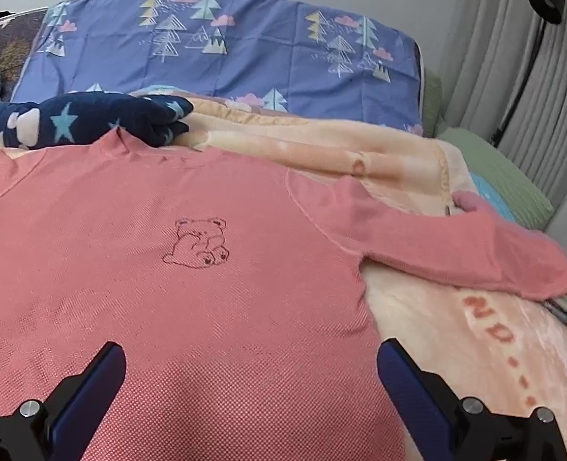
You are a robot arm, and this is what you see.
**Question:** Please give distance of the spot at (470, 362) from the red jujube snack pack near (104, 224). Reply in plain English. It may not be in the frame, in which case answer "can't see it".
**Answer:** can't see it

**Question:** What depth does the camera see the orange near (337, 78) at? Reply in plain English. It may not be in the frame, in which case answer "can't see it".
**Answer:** can't see it

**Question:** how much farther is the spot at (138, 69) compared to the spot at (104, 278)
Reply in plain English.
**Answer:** Along the depth axis, the spot at (138, 69) lies beyond the spot at (104, 278) by 0.646 m.

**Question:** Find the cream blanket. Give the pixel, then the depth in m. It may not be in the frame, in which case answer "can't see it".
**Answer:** (478, 354), 0.180 m

